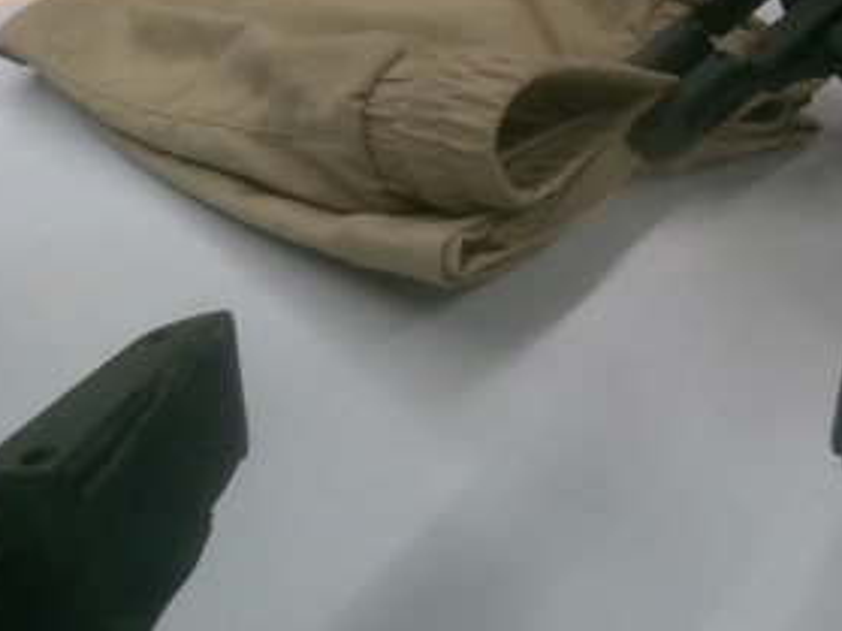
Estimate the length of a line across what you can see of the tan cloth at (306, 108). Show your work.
True span ≈ 20.1 cm
Endpoints: (82, 108), (641, 108)
Span in the image = 641 - 82 = 559 px
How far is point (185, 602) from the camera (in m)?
0.133
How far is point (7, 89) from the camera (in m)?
0.270
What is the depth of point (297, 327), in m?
0.187
